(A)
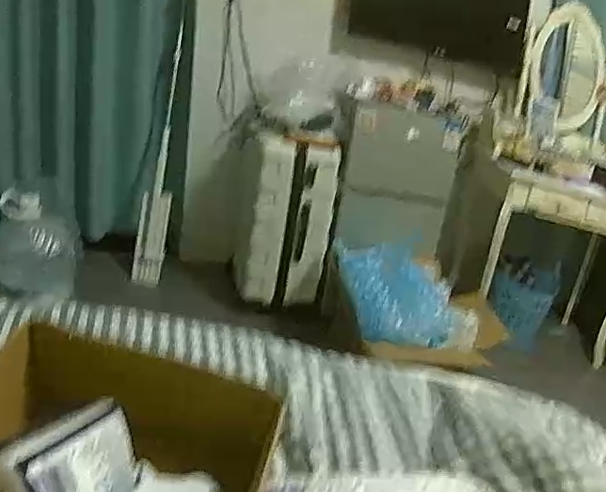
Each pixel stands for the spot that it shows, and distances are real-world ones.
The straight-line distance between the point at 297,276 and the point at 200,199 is 0.56 metres.
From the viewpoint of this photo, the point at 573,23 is 2.13 metres away.
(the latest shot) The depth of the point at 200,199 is 2.31 metres.
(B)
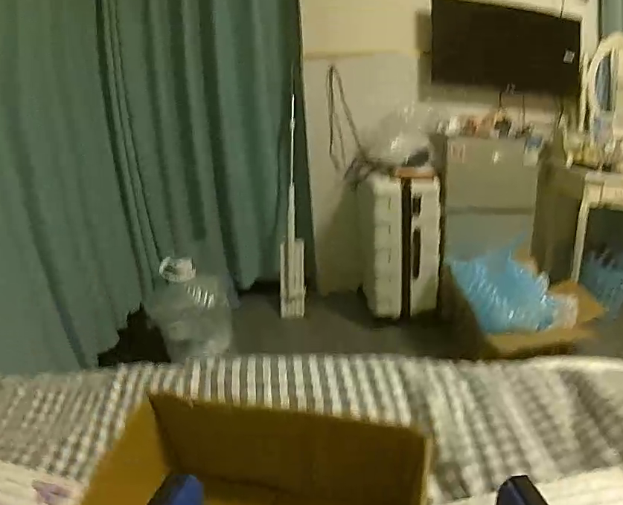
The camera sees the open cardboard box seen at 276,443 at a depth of 0.33 metres.
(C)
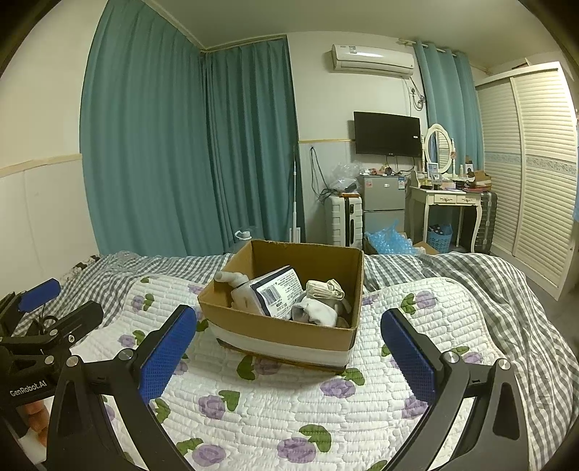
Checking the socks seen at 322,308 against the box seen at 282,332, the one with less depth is the box.
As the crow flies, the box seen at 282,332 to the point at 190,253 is 1.68 metres.
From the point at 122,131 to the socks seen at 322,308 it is 1.37 metres.
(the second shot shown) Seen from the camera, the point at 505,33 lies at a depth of 1.78 metres.
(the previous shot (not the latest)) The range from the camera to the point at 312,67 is 1.98 metres.
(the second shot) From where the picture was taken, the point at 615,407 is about 0.37 metres away.
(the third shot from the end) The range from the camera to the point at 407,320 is 1.67 metres.
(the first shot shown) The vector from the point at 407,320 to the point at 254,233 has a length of 0.61 metres.
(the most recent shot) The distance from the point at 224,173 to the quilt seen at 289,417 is 2.30 metres.
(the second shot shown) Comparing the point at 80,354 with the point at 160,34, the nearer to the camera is the point at 80,354.
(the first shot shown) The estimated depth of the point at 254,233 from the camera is 1.96 metres.
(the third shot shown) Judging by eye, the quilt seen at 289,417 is 0.23 metres from the camera.
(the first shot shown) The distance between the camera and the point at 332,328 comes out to 1.94 metres.
